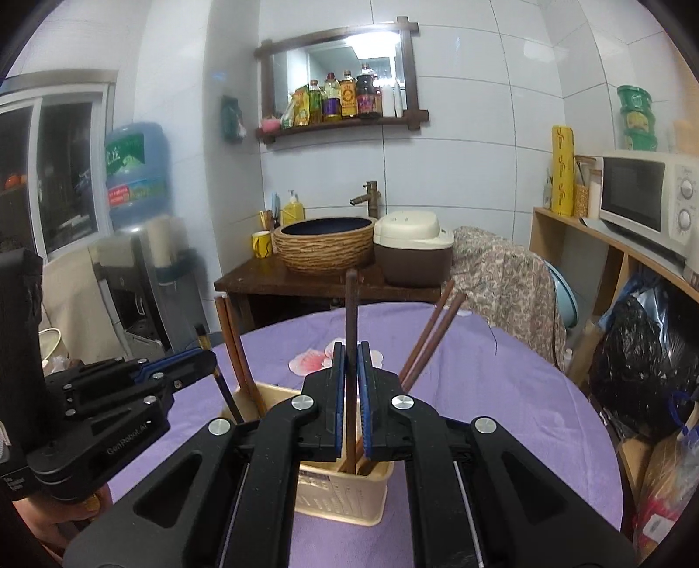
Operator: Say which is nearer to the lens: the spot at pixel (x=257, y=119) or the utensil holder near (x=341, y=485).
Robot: The utensil holder near (x=341, y=485).
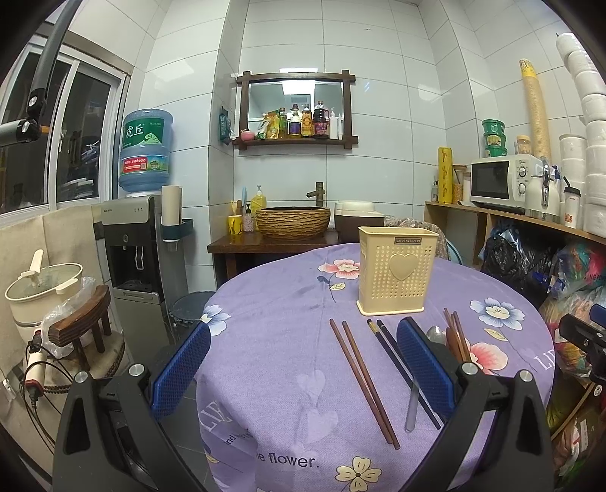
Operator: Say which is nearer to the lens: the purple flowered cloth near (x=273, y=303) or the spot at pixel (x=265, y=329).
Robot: The spot at pixel (x=265, y=329).
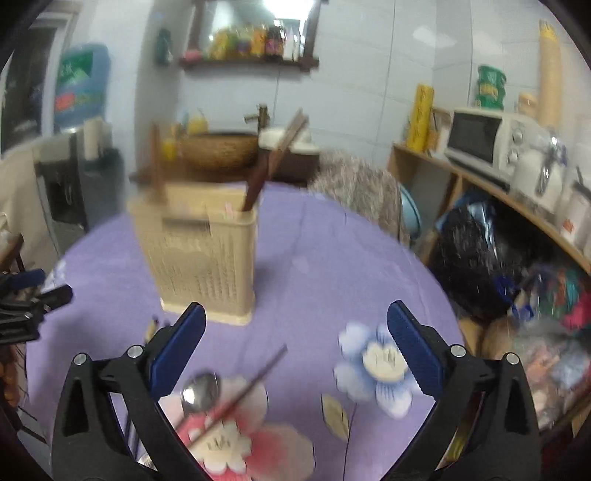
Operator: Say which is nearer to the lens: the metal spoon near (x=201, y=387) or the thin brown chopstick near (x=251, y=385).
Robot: The metal spoon.
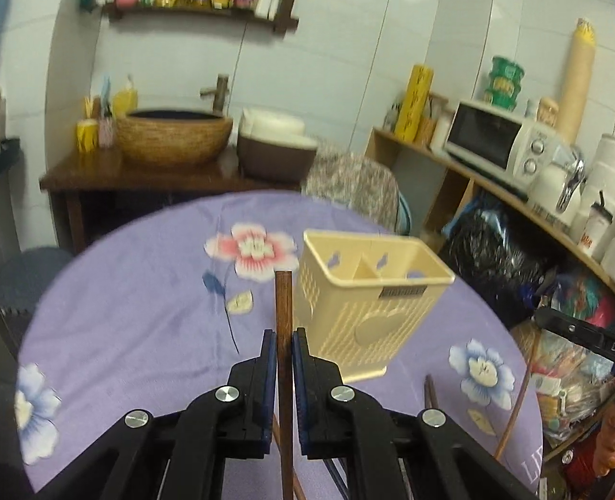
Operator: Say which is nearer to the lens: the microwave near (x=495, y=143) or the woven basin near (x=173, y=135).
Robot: The woven basin.
